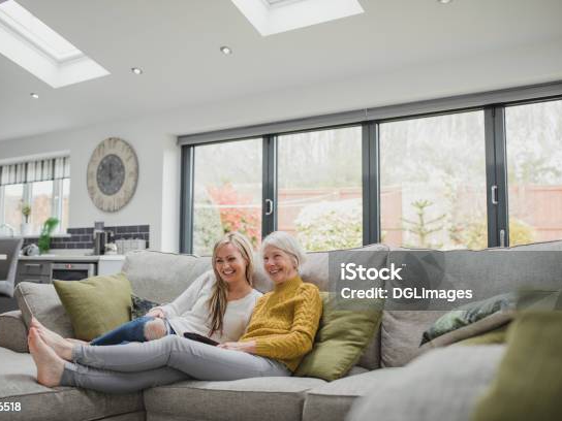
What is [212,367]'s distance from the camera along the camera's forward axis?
202cm

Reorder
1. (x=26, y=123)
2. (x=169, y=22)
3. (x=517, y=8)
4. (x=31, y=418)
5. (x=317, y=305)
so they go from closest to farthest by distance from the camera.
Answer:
1. (x=31, y=418)
2. (x=317, y=305)
3. (x=517, y=8)
4. (x=169, y=22)
5. (x=26, y=123)

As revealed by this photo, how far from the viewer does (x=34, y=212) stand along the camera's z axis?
272 inches

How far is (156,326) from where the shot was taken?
2.21m

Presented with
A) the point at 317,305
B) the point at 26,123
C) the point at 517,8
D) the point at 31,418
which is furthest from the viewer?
the point at 26,123

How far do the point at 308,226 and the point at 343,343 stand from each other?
2645 mm

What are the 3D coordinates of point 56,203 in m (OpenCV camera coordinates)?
(-2.92, -0.09, 6.66)

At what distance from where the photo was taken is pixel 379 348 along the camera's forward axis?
229 centimetres

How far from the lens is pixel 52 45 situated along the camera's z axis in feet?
16.9

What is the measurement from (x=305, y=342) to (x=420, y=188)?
2490 mm

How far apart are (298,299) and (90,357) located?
88cm

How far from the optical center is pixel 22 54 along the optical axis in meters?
4.96

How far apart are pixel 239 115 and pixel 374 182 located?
146cm

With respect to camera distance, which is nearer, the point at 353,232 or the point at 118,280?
the point at 118,280

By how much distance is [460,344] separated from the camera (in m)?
1.73

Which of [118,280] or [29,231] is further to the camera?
[29,231]

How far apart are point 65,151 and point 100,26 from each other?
244 cm

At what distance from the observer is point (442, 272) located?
2247 mm

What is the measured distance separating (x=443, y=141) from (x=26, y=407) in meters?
3.52

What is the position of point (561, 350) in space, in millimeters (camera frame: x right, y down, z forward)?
(231, 115, 430)

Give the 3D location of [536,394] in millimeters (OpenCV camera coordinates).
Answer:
(193, 139, 393)

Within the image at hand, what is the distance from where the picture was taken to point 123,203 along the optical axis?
18.4 ft

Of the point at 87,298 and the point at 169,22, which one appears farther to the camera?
the point at 169,22
